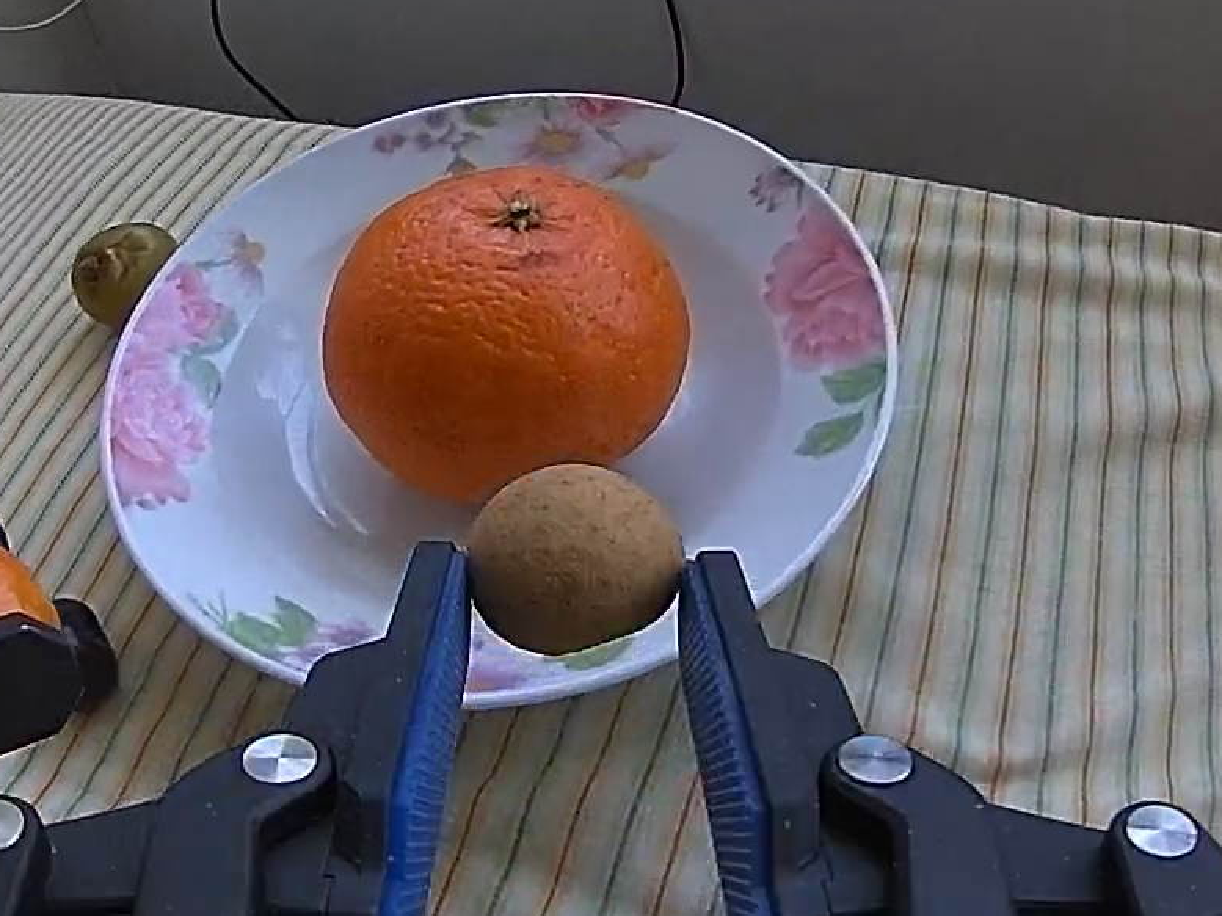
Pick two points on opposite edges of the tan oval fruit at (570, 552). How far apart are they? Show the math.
True span ≈ 2.3 cm
Edge pixels: (543, 470), (602, 644)
Span in pixels = sqrt((602 - 543)^2 + (644 - 470)^2) = 184 px
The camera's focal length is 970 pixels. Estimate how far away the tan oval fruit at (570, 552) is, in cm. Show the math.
Depth = focal length * true span / span in pixels = 970 * 2.3 / 184 = 12.1 cm
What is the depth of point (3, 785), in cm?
17.1
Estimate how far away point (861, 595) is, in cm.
18.6
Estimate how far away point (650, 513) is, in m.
0.121
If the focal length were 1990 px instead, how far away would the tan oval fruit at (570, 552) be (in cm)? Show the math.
Depth = focal length * true span / span in pixels = 1990 * 2.3 / 184 = 24.9 cm
